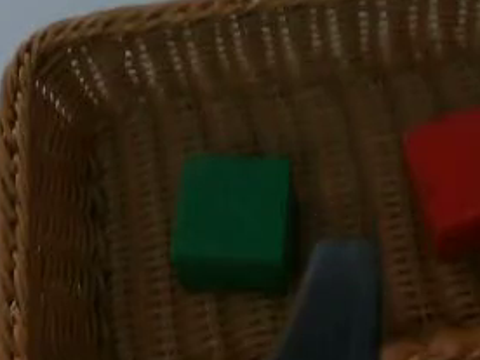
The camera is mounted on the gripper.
Can you tell whether the green cube at (x=233, y=220) is broader than 23 millimetres? Reply YES or NO.
=> YES.
Estimate the camera's range to the green cube at (x=233, y=220). Report lengths in millimeters.
=> 455 millimetres.
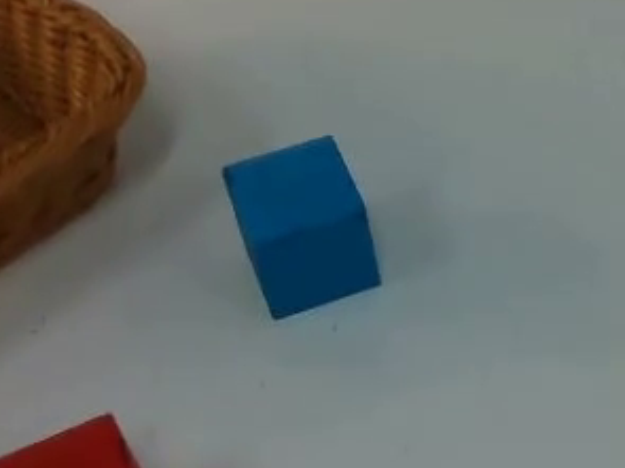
Can you tell whether the blue cube at (x=299, y=206) is broader than 90 millimetres? Reply YES or NO.
=> NO.
Estimate the camera's range to the blue cube at (x=299, y=206). Report lengths in millimeters.
=> 523 millimetres.
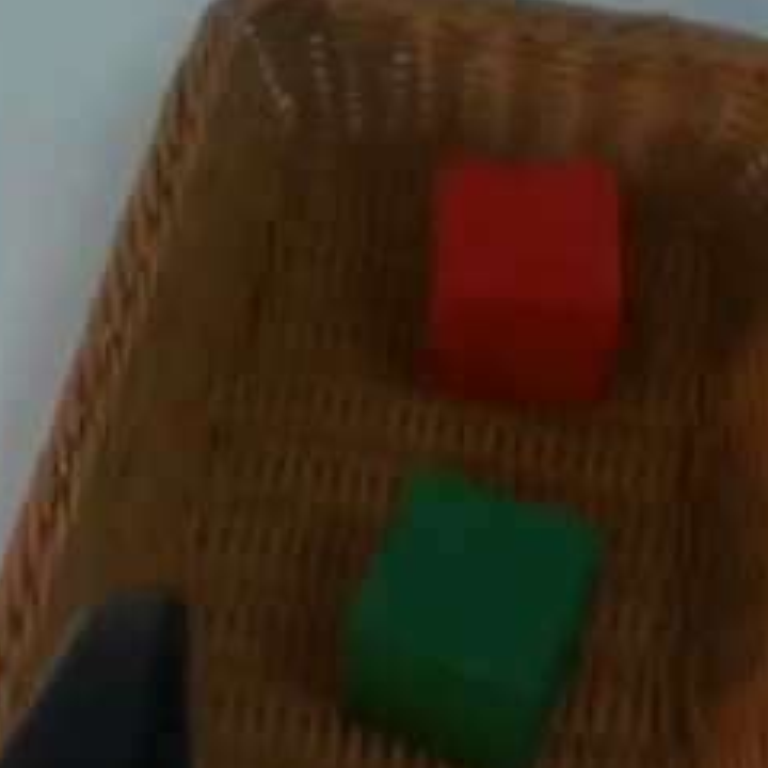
Can you tell whether the red cube at (x=523, y=302) is broader than 60 millimetres? Reply YES or NO.
=> NO.
Estimate the camera's range to the green cube at (x=468, y=609). Report lengths in millimeters.
=> 449 millimetres.
